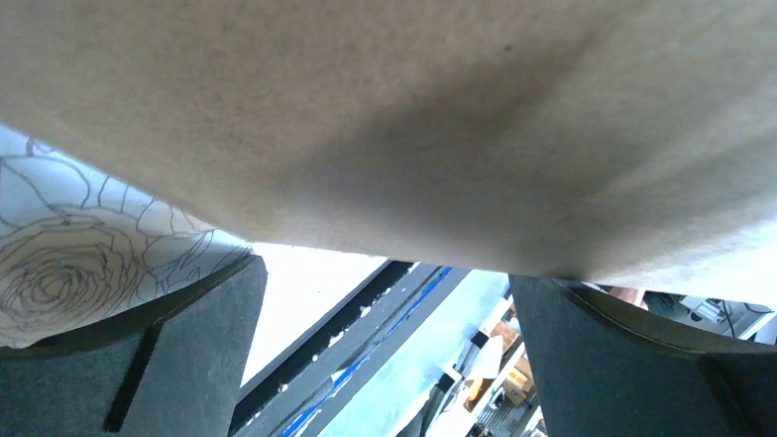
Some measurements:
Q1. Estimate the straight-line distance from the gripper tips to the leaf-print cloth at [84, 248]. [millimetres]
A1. Approximately 87 mm.

